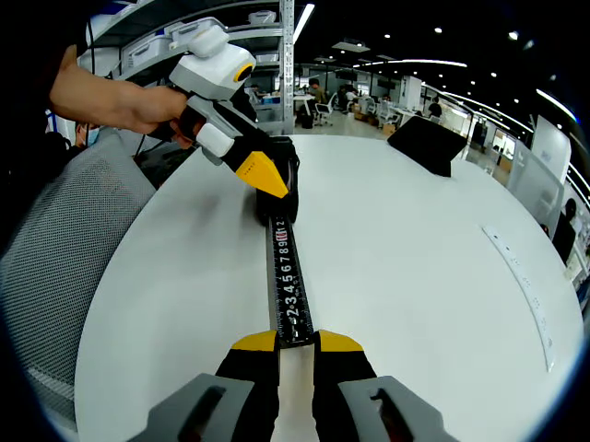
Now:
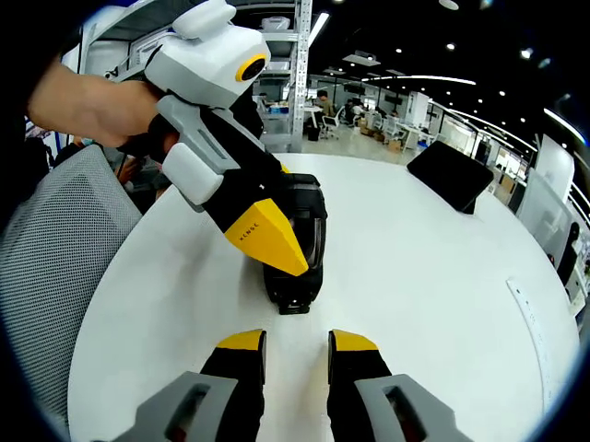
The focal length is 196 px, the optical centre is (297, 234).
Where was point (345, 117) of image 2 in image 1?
[338, 103]
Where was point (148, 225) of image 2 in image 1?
[163, 194]
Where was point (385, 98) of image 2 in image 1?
[378, 84]
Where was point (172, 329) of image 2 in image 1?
[186, 253]
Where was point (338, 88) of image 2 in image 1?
[330, 76]
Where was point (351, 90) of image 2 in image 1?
[343, 77]
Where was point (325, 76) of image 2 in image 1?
[316, 65]
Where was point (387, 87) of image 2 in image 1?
[379, 73]
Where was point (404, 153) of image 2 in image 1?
hidden
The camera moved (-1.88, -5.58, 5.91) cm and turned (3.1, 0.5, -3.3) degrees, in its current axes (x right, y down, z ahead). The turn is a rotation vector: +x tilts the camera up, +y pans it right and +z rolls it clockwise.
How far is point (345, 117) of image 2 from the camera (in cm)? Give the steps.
Same point in image 1: (338, 103)
Lens distortion: too large to triangulate
Estimated depth: about 475.7 cm
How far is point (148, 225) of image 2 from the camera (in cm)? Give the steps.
Same point in image 1: (163, 194)
Lens distortion: too large to triangulate
Estimated depth: about 23.0 cm
